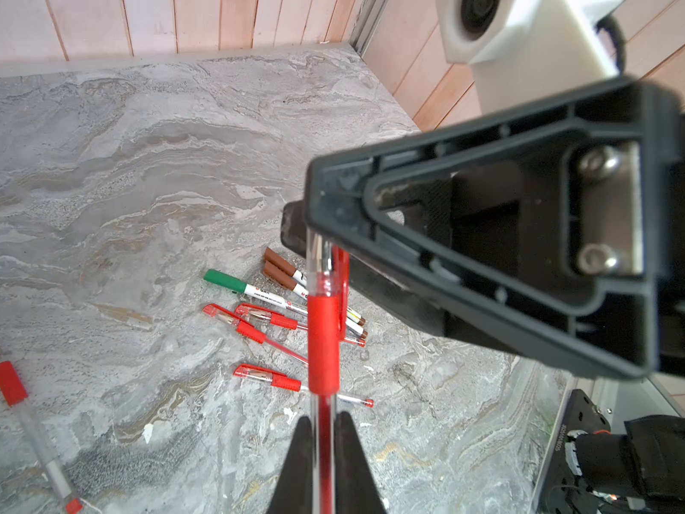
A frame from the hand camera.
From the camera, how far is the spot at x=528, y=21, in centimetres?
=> 10.6 cm
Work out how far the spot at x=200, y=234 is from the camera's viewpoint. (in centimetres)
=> 30.7 cm
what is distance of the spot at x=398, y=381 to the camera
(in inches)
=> 13.5 in
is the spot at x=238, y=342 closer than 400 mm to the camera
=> Yep
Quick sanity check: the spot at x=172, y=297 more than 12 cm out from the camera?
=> Yep
